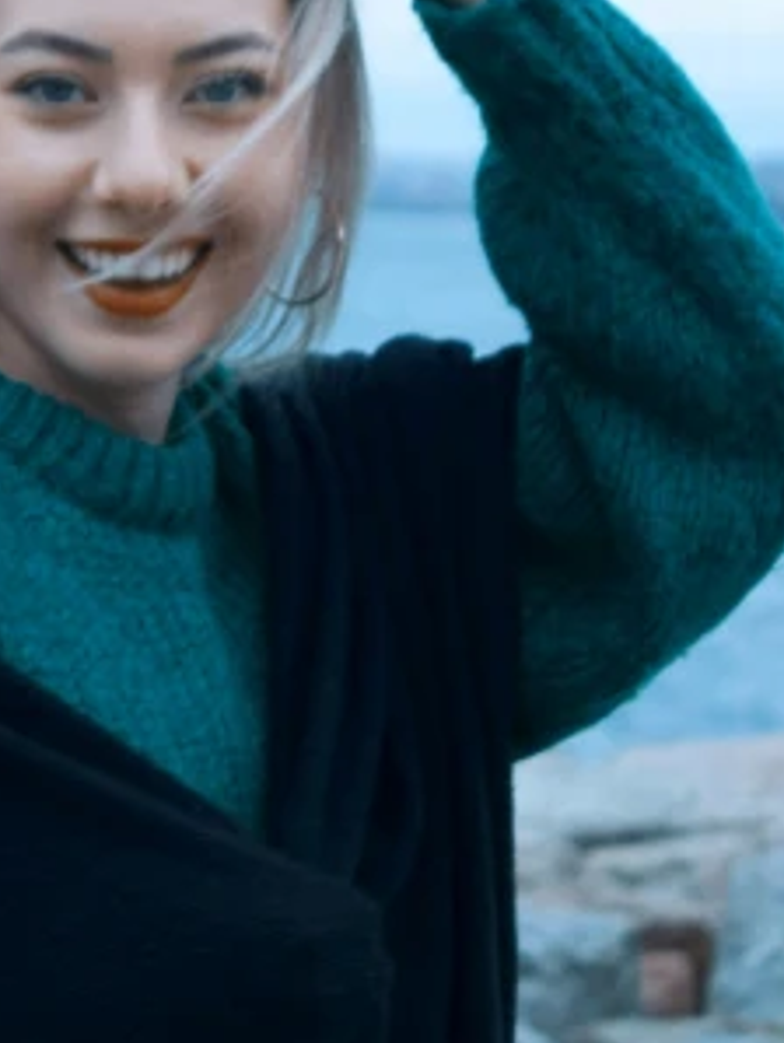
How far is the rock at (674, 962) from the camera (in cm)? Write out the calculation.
Opposite edges: (675, 918), (675, 1019)
True size ≈ 18.2 cm
Size in pixels = 1019 − 918 = 101 px
Focal length ≈ 3430 px
Depth = focal length × true size / size in pixels = 3430 × 18.2 / 101 = 618.1 cm
